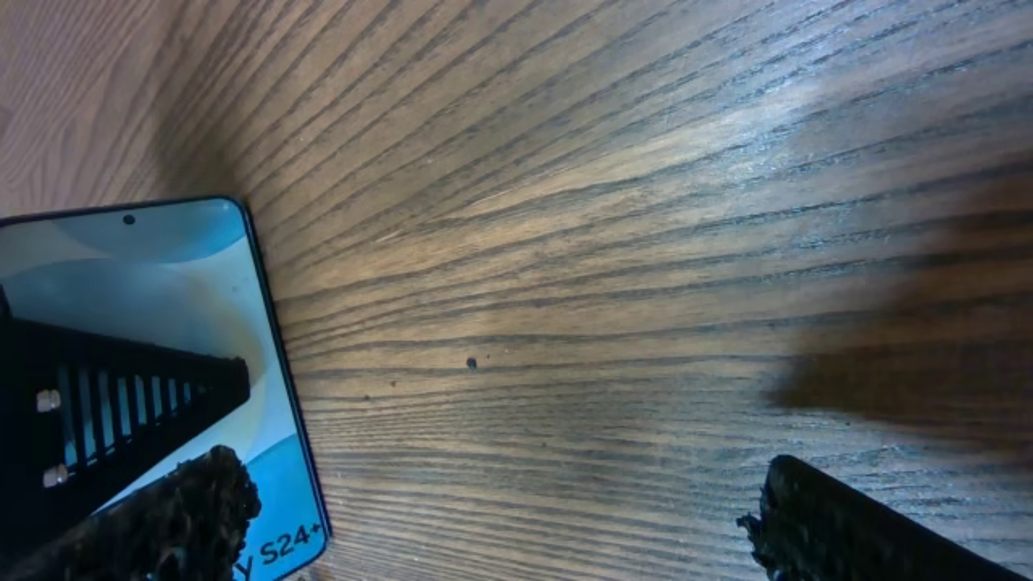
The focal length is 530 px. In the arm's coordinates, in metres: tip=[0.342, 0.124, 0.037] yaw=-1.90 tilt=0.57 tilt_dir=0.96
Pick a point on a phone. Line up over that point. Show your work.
Phone: at (141, 273)
Spot straight below the gripper: (610, 381)
Error right in the picture ~ -0.154 m
Error up in the picture ~ 0.015 m
Picture right, in the arm's axes = (cos(yaw), sin(yaw)) = (cos(-1.90), sin(-1.90)) = (-0.323, -0.946)
Picture up, in the arm's axes = (-sin(yaw), cos(yaw)) = (0.946, -0.323)
Move = error right * picture right + error up * picture up = -0.154 * (-0.323, -0.946) + 0.015 * (0.946, -0.323) = (0.064, 0.141) m
New position = tip + move = (0.342, 0.124) + (0.064, 0.141) = (0.406, 0.265) m
Length of the move = sqrt(0.064**2 + 0.141**2) = 0.155 m
Lined up before the move (within 0.02 m)? 0.155 >= 0.02, so no
